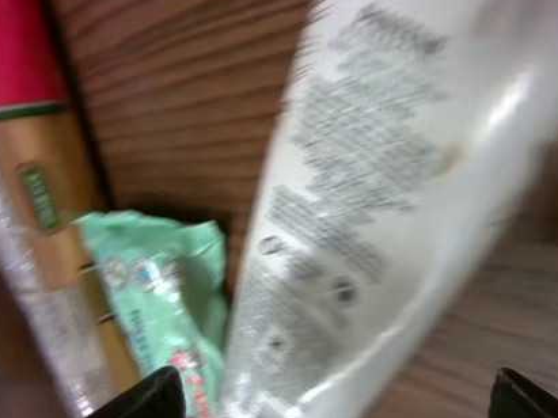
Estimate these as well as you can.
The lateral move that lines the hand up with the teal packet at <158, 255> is 2.8 in left.
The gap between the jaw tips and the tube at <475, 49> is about 3.2 in.
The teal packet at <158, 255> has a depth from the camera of 7.0 in.
